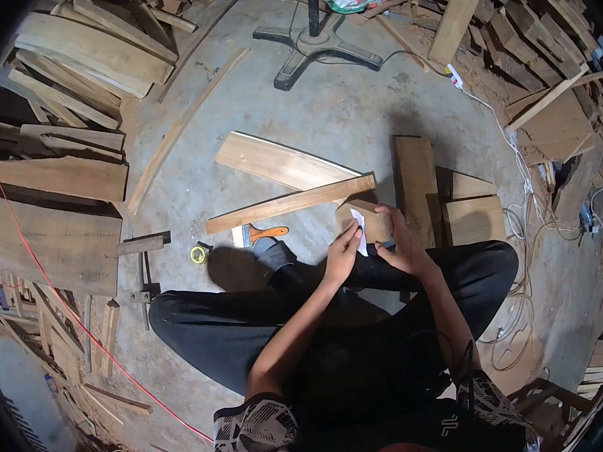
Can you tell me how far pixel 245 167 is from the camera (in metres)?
0.748

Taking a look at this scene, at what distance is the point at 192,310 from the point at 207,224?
0.386 meters

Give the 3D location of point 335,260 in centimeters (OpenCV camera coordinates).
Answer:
(7.2, 7.2, 48.2)

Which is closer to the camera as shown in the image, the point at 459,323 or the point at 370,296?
the point at 459,323

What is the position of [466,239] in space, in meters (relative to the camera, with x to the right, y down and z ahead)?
(0.553, 0.044, 0.639)

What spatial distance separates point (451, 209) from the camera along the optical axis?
646 millimetres

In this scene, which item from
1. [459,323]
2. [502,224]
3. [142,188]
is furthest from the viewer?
[142,188]

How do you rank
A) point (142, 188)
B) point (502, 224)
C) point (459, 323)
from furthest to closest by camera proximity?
point (142, 188) → point (502, 224) → point (459, 323)

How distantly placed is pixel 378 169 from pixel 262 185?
0.403 metres

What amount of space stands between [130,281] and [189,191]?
1.572 ft

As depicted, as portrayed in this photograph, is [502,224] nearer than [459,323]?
No

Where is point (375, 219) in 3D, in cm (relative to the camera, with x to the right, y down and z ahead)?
(14.8, -1.3, 45.1)

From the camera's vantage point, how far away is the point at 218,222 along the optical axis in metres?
0.734

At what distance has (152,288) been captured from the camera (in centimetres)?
71.9

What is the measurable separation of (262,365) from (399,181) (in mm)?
692

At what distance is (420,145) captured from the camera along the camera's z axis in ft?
2.453

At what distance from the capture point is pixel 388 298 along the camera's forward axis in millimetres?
708

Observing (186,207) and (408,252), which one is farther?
(186,207)

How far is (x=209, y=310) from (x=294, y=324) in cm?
18.4

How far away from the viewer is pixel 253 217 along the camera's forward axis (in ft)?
2.370

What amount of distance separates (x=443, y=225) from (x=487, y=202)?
0.205 meters

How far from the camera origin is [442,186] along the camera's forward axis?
0.709 meters

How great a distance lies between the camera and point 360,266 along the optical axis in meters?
0.608
